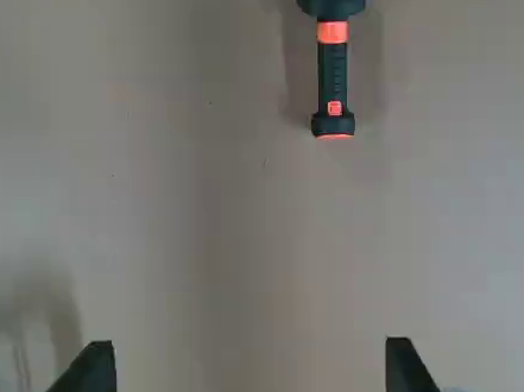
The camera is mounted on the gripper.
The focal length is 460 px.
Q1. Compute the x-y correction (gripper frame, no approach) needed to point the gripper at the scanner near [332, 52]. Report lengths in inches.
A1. Right 2.5 in / up 5.9 in

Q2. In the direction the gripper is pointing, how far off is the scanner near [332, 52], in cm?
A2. 35.4 cm

